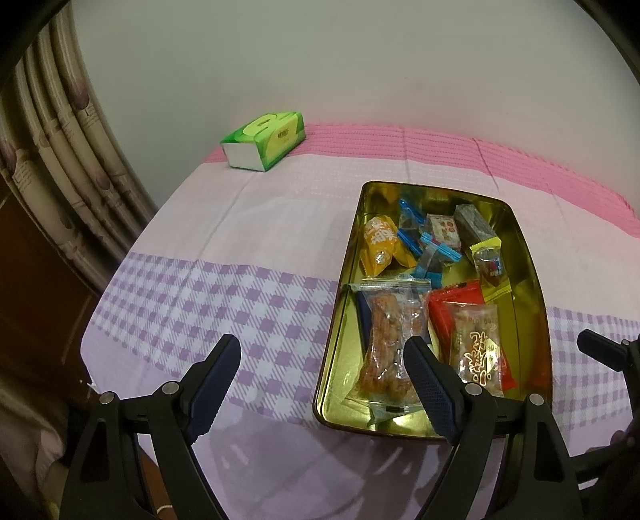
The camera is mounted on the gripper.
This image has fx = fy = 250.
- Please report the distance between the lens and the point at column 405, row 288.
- Approx. 18.7cm
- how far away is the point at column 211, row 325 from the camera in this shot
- Approx. 22.4cm
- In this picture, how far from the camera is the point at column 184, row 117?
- Approx. 50.5cm
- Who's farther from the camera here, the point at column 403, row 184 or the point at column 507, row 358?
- The point at column 403, row 184
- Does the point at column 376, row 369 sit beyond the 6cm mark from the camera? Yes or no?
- Yes
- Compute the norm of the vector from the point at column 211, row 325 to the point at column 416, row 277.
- Approx. 20.3cm
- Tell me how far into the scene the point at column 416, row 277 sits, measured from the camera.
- Approx. 21.7cm
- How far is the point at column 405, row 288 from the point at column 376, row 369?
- Approx. 7.1cm
